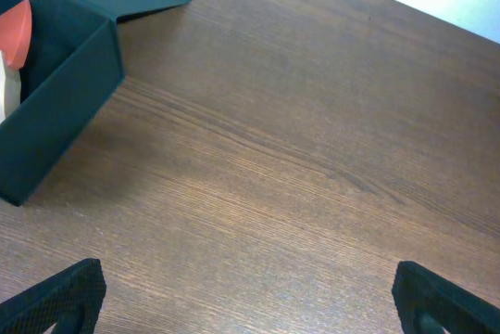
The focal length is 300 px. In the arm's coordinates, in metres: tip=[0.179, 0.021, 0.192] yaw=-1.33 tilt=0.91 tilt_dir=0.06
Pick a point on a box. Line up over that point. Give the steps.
Box: at (75, 55)
Where the gripper would land: (198, 302)
Gap right in the image ≈ -0.129 m
Gap up in the image ≈ 0.190 m
Image right, in the arm's axes = (cos(yaw), sin(yaw)) = (cos(-1.33), sin(-1.33)) = (0.238, -0.971)
Image up, in the arm's axes = (-sin(yaw), cos(yaw)) = (0.971, 0.238)
Move = gap right × image right + gap up × image up = -0.129 × (0.238, -0.971) + 0.190 × (0.971, 0.238) = (0.154, 0.170) m
Goal = tip + move = (0.179, 0.021) + (0.154, 0.170) = (0.333, 0.191) m
Distance to move = √(0.154² + 0.170²) = 0.229 m
Lined up before the move (within 0.02 m)? 0.229 ≥ 0.02, so no
